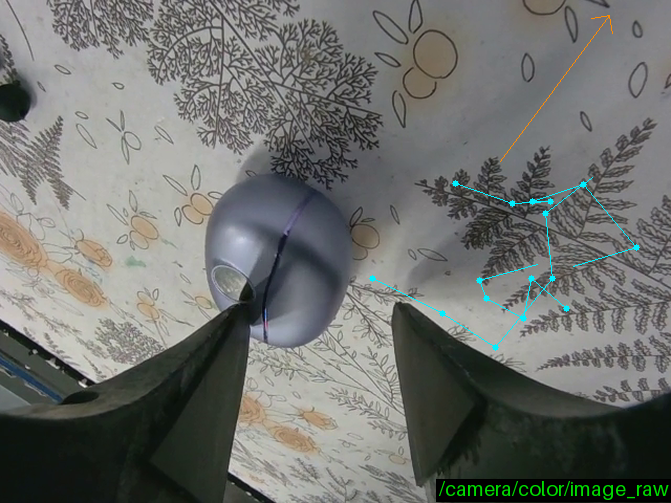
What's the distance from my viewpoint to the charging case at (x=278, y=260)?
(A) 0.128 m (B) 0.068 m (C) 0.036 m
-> (A) 0.128 m
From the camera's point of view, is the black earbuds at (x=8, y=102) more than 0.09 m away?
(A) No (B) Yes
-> (B) Yes
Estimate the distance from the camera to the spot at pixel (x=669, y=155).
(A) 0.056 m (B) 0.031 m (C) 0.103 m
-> (C) 0.103 m
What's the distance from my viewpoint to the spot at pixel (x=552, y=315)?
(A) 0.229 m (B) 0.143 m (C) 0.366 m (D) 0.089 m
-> (B) 0.143 m
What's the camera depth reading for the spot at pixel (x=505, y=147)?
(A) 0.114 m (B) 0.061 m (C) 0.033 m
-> (A) 0.114 m
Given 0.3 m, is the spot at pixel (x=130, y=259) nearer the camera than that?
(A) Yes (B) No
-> (A) Yes
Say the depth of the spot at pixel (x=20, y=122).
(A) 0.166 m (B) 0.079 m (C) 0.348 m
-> (A) 0.166 m
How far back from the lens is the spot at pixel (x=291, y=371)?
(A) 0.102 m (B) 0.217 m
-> (B) 0.217 m
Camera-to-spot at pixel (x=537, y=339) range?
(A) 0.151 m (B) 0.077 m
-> (A) 0.151 m
